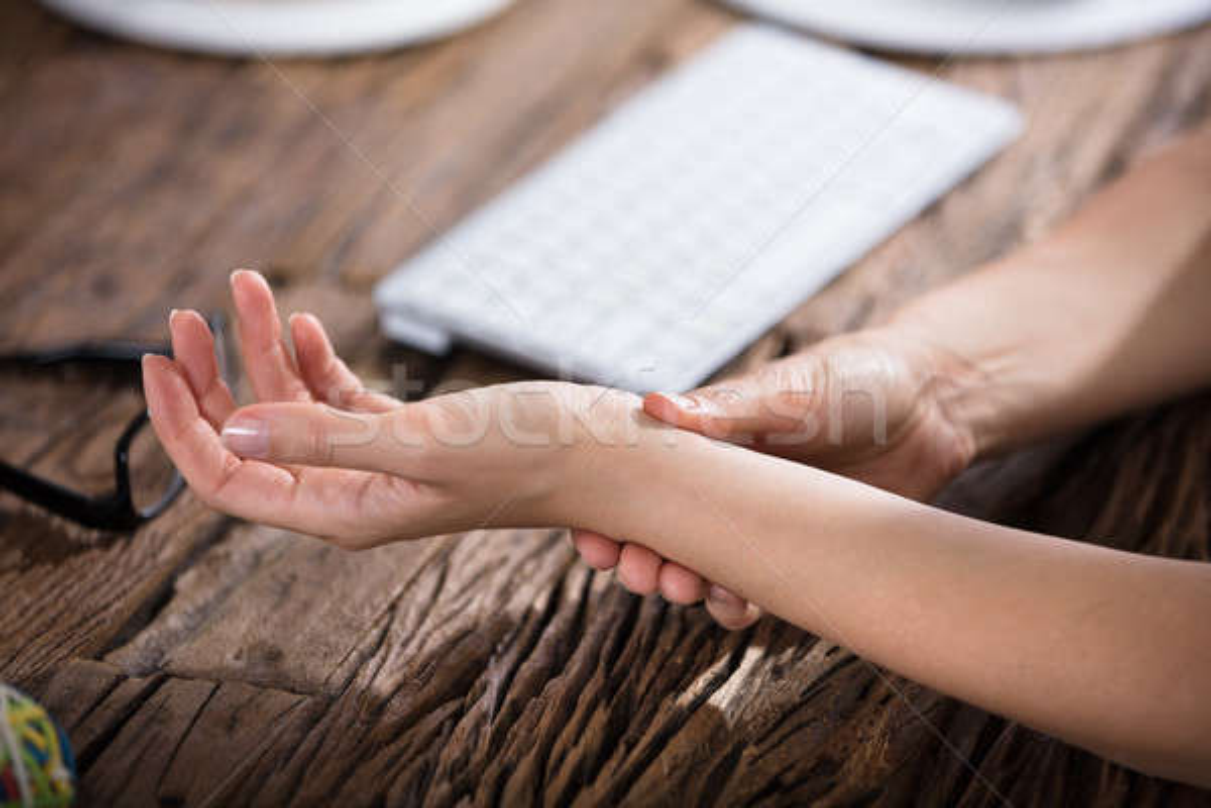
Query: Report the depth value at the white keyboard.
Result: 67.7cm.
